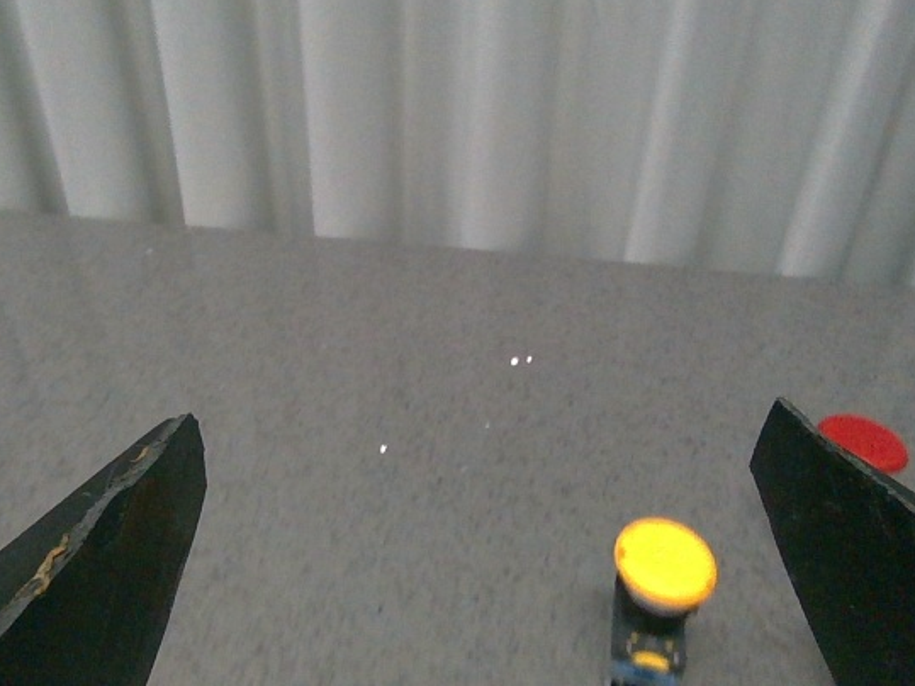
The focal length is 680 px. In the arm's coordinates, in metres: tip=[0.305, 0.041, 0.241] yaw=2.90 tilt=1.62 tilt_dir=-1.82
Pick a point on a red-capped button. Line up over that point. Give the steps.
Red-capped button: pixel (866, 438)
Going straight down, the gripper lands: below the picture
Error right in the picture ≈ 0.213 m
Error up in the picture ≈ 0.171 m
Picture right, in the arm's axes = (cos(yaw), sin(yaw)) = (cos(2.90), sin(2.90)) = (-0.971, 0.239)
Picture up, in the arm's axes = (-sin(yaw), cos(yaw)) = (-0.239, -0.971)
Move = error right × picture right + error up × picture up = 0.213 × (-0.971, 0.239) + 0.171 × (-0.239, -0.971) = (-0.248, -0.115) m
New position = tip + move = (0.305, 0.041) + (-0.248, -0.115) = (0.057, -0.074) m
Distance to move = √((-0.248)² + (-0.115)²) = 0.273 m
Lined up to begin with (within 0.02 m)? 0.273 ≥ 0.02, so no
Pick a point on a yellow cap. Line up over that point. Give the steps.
Yellow cap: pixel (666, 562)
Going straight down, the gripper lands: below the picture
Error right in the picture ≈ 0.094 m
Error up in the picture ≈ 0.104 m
Picture right, in the arm's axes = (cos(yaw), sin(yaw)) = (cos(2.90), sin(2.90)) = (-0.971, 0.239)
Picture up, in the arm's axes = (-sin(yaw), cos(yaw)) = (-0.239, -0.971)
Move = error right × picture right + error up × picture up = 0.094 × (-0.971, 0.239) + 0.104 × (-0.239, -0.971) = (-0.116, -0.079) m
New position = tip + move = (0.305, 0.041) + (-0.116, -0.079) = (0.189, -0.038) m
Distance to move = √((-0.116)² + (-0.079)²) = 0.140 m
Lined up to begin with (within 0.02 m)? 0.140 ≥ 0.02, so no
